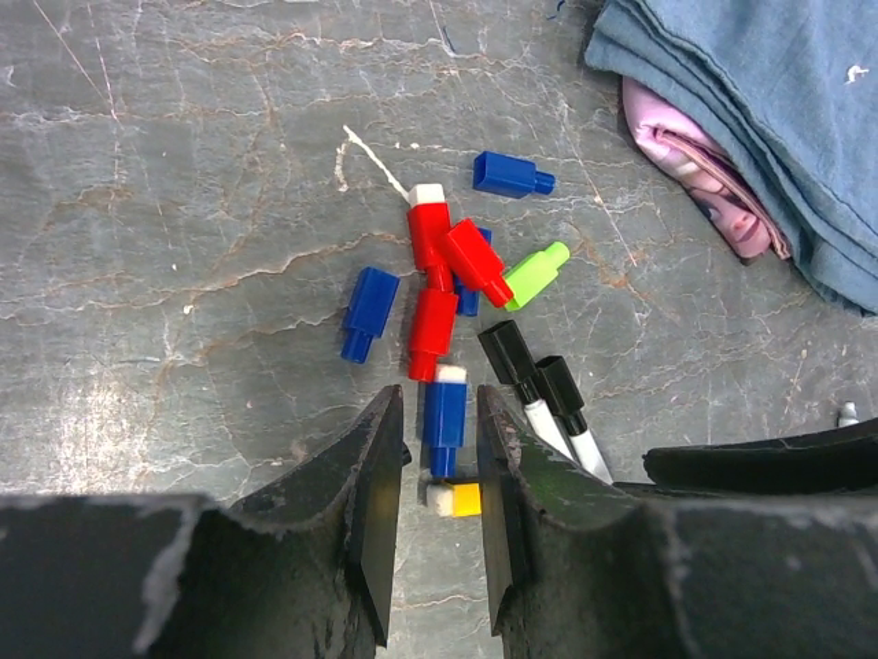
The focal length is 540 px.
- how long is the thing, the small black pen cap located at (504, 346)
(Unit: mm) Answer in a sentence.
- It's about 34 mm long.
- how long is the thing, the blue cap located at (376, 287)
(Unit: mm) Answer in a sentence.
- It's about 34 mm long.
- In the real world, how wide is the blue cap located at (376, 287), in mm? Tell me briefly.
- 14 mm wide.
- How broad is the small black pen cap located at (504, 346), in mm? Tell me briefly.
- 15 mm wide.
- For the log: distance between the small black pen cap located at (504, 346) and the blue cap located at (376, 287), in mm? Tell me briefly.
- Roughly 54 mm.
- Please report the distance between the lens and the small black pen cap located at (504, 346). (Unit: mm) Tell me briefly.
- Estimated at 206 mm.
